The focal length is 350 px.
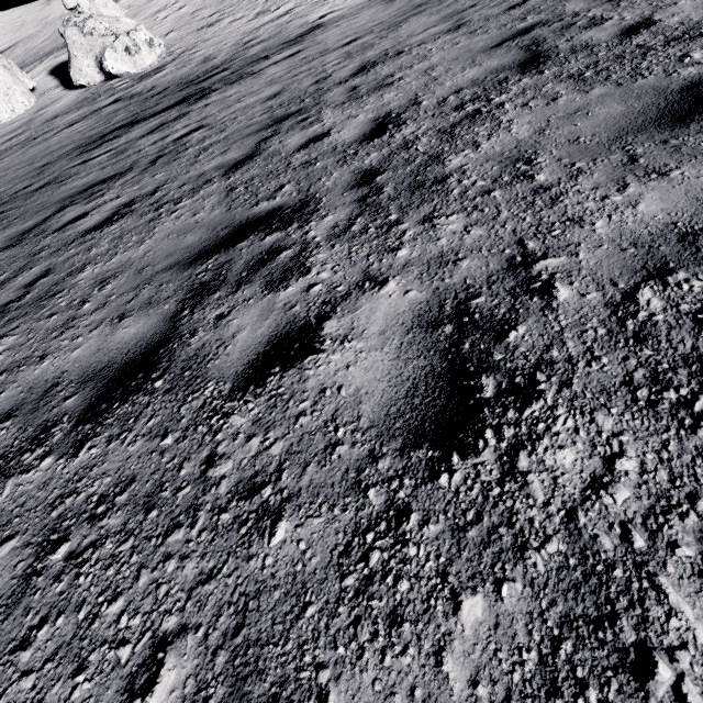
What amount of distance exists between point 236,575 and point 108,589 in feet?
1.90

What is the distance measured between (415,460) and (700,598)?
34.4 inches

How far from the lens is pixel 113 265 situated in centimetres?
390

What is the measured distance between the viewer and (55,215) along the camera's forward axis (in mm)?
6262

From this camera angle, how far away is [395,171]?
344 centimetres

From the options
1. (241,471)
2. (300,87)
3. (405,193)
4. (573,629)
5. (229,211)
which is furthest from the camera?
(300,87)

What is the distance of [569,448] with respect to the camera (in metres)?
1.31

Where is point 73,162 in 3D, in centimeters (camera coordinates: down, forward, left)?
(-529, 980, 777)

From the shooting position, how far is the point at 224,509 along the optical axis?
1533mm

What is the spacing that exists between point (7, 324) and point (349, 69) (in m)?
7.88

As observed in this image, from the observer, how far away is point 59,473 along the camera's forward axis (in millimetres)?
1957

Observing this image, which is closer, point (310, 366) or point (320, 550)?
point (320, 550)

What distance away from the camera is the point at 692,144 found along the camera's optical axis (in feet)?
7.78

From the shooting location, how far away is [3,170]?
39.7ft

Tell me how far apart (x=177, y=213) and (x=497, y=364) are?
4.49 m

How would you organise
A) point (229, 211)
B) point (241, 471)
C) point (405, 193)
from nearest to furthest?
1. point (241, 471)
2. point (405, 193)
3. point (229, 211)

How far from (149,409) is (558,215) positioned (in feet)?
9.27

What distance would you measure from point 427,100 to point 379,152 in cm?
152

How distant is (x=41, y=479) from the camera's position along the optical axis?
77.5 inches

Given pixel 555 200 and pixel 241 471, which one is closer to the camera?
pixel 241 471

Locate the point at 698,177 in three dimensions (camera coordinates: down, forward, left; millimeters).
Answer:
(-1057, 2135, -2105)

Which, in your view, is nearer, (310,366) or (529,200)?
(310,366)

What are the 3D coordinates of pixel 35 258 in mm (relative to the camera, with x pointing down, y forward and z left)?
(-1288, 4879, 4383)
